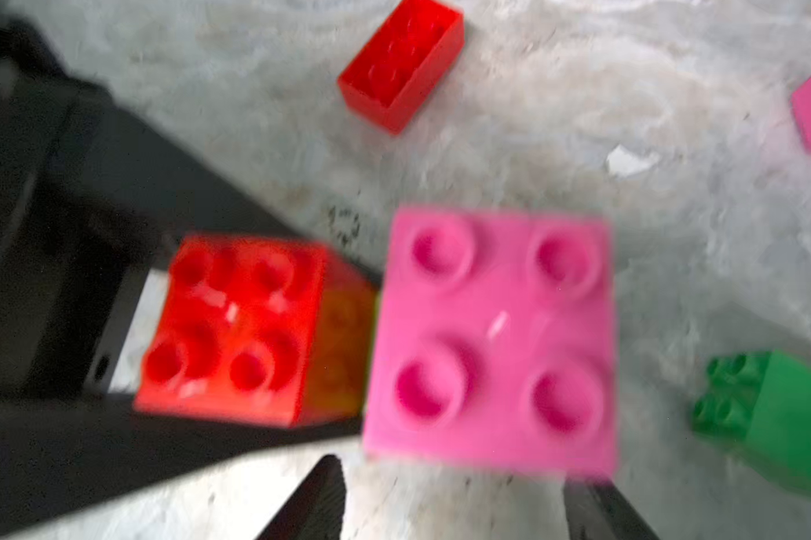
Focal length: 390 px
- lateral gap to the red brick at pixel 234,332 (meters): 0.041 left
